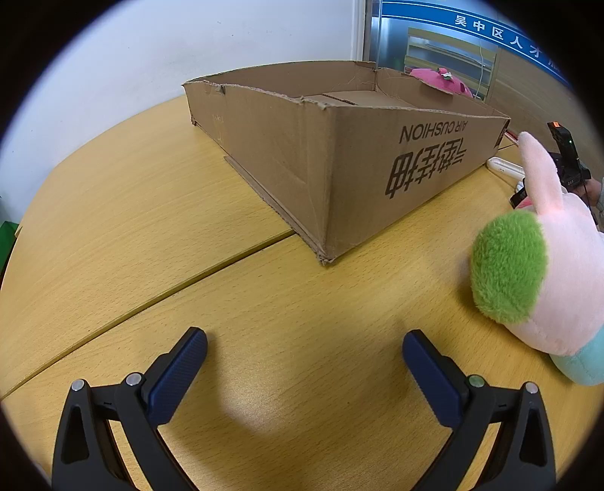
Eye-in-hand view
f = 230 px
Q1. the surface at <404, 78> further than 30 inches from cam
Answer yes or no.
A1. no

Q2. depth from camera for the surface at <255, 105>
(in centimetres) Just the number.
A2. 11.3

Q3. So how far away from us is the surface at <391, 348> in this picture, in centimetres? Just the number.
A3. 11.9

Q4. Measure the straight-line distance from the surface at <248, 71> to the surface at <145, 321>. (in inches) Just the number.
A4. 15.0

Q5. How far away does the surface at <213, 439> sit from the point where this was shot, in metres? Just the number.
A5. 0.088

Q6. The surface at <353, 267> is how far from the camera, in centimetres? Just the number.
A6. 15.2

